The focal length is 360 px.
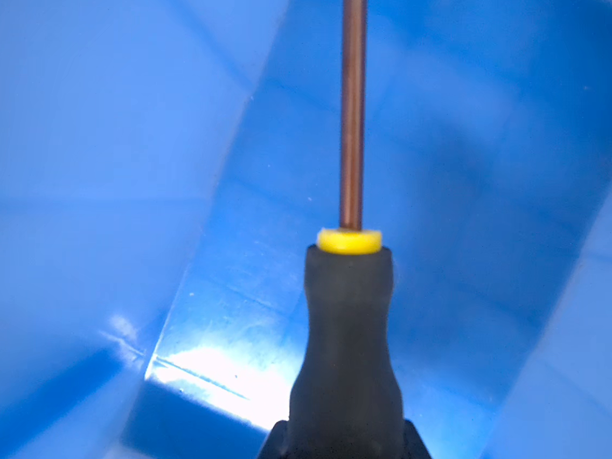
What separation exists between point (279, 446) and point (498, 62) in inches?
4.94

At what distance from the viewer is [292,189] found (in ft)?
0.43

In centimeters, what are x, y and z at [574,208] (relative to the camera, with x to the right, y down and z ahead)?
(9.5, -0.7, 11.8)

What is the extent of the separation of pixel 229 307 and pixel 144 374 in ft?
0.13

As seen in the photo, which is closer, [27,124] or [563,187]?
[27,124]

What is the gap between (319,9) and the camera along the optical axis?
0.12 metres

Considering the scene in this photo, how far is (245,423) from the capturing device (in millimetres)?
144

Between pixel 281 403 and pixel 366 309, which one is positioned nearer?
pixel 366 309

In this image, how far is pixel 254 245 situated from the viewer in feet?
0.44

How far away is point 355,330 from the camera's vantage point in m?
0.07

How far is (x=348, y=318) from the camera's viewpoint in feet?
0.24

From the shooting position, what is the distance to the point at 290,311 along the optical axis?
13.7cm

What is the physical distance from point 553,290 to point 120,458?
0.563 ft

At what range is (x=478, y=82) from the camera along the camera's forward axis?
117mm

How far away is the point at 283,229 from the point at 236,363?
0.05 meters

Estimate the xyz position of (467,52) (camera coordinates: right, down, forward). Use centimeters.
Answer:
(5.5, -5.6, 11.6)

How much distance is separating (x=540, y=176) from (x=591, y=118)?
25mm

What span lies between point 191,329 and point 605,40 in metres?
0.17

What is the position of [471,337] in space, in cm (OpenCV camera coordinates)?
(6.2, 3.7, 12.9)

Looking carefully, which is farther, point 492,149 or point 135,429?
point 135,429

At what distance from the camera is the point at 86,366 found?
0.11m

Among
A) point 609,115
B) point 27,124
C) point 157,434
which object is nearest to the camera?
point 27,124

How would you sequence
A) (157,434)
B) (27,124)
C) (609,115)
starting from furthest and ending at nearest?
(157,434), (609,115), (27,124)
